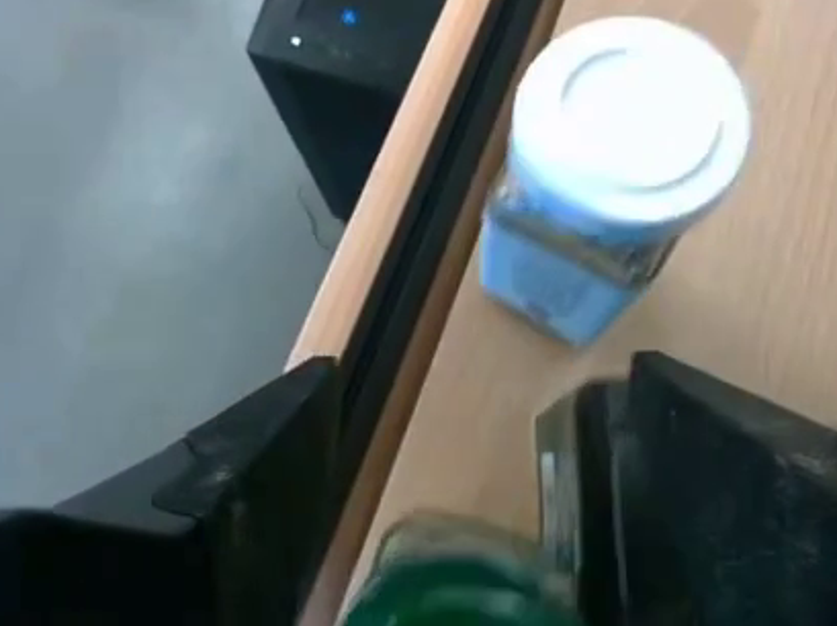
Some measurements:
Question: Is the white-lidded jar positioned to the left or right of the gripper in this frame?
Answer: right

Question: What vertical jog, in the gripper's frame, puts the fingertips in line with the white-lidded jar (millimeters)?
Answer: up 36 millimeters

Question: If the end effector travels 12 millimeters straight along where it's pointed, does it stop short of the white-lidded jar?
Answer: yes

